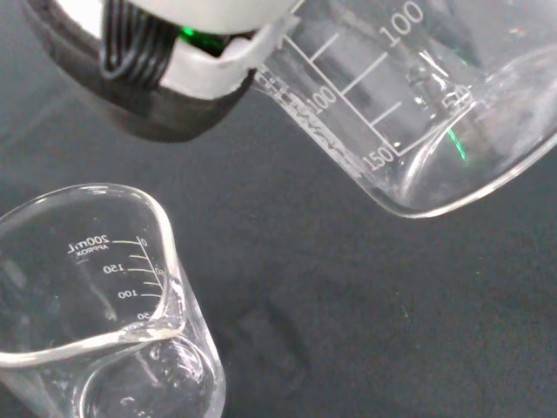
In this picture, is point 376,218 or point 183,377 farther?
point 376,218

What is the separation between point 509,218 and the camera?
281 millimetres

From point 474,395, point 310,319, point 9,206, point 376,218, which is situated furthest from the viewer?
point 9,206

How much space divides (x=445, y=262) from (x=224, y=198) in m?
0.130

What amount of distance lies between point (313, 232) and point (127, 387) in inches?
4.74

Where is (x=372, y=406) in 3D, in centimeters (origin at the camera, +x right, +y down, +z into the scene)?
(3.7, 8.1, 22.0)

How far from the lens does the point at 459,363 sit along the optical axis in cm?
22.9

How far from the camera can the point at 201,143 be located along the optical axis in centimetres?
35.7

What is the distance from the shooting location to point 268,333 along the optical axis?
9.82 inches

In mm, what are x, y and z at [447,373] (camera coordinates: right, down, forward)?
(70, 69, 226)

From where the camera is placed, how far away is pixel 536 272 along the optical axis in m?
0.256

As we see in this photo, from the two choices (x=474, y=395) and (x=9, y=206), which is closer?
(x=474, y=395)

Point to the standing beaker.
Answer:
(97,305)

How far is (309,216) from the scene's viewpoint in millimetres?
299

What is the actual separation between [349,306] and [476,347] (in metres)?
0.058

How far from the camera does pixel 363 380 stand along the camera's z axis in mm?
228

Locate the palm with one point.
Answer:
(174, 78)

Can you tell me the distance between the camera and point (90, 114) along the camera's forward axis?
0.397 metres

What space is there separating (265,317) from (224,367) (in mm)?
30

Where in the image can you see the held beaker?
[419, 112]
